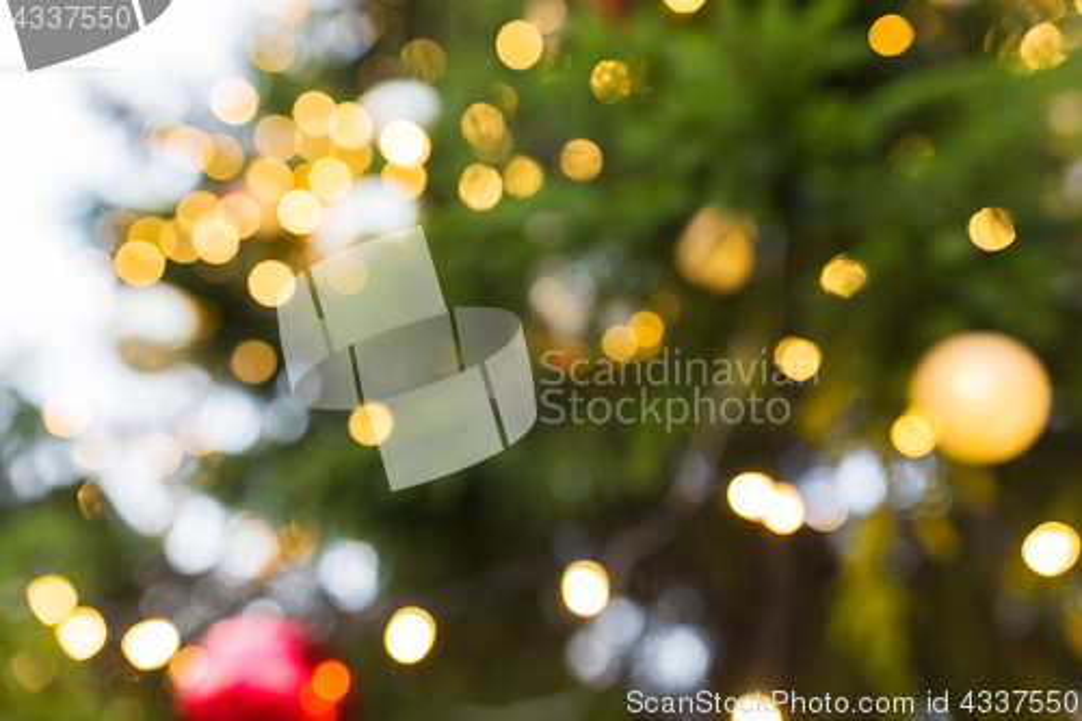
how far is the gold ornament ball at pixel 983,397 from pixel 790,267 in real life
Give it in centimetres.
around 17.2cm
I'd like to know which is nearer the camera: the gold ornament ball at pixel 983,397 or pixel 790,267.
the gold ornament ball at pixel 983,397
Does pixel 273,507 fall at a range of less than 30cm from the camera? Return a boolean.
false
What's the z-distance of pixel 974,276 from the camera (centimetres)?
around 40.6cm
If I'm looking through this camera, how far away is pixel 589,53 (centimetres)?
around 43.1cm
